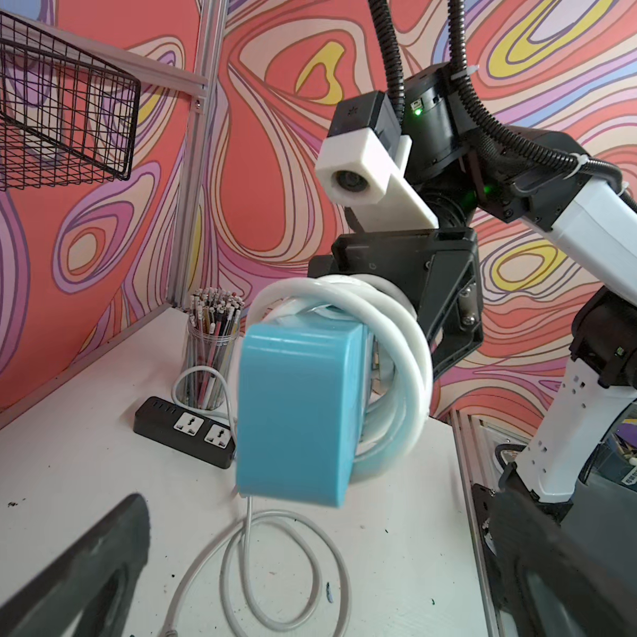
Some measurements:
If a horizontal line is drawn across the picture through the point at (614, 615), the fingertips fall above it.
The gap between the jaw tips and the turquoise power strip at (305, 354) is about 40 mm.
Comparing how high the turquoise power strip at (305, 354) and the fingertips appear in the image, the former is higher.
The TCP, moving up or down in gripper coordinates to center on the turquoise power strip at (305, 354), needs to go 34 mm up.
